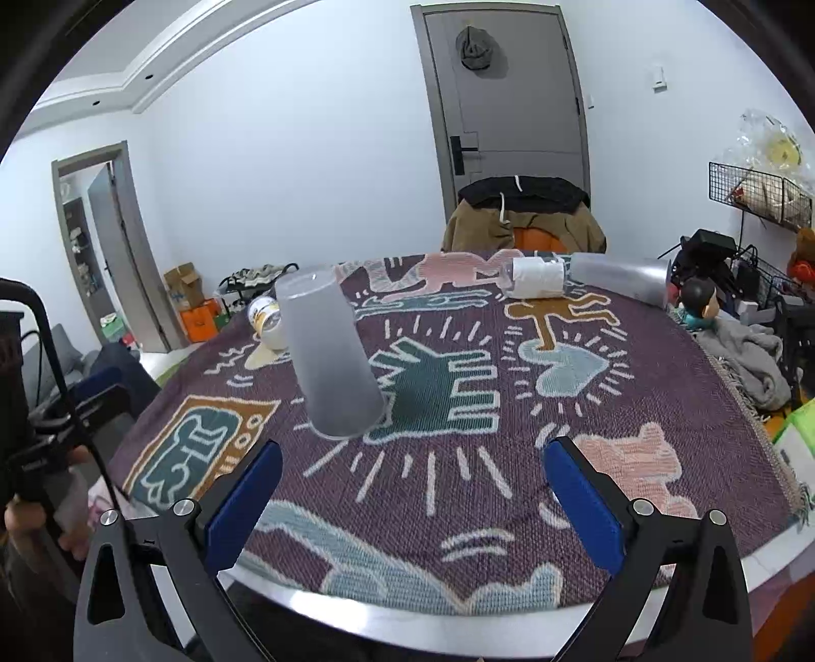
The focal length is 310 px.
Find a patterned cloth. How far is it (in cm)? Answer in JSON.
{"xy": [431, 513], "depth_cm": 21.1}
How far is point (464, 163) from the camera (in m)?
1.513
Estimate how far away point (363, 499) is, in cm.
22.6
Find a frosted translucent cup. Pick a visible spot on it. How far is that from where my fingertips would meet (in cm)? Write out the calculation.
Where the fingertips would meet: pixel (415, 437), depth ≈ 12.9 cm
Frosted translucent cup: pixel (335, 378), depth ≈ 26.1 cm
Ahead = object depth − fingertip depth = 26.1 − 12.9 = 13.2 cm
Right of the fingertips ≈ -6.7 cm
Down from the fingertips ≈ -1.3 cm
Distance = √(ahead² + right² + down²) = √(13.2² + (-6.7)² + (-1.3)²) = 14.9 cm
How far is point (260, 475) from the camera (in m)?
0.086
